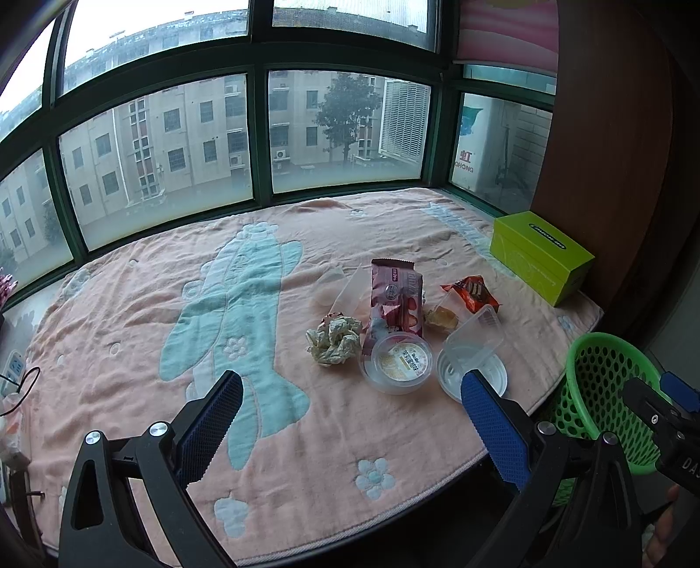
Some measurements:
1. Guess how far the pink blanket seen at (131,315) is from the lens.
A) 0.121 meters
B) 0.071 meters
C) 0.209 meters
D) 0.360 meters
D) 0.360 meters
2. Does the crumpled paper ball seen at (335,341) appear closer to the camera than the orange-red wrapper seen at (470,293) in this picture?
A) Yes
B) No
A) Yes
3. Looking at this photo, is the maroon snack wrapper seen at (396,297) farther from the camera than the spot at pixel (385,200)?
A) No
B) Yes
A) No
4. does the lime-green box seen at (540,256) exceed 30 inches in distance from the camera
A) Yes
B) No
B) No
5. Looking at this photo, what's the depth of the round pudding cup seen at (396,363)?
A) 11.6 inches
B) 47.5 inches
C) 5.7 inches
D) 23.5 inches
A) 11.6 inches
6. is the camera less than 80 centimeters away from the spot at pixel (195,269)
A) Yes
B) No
A) Yes
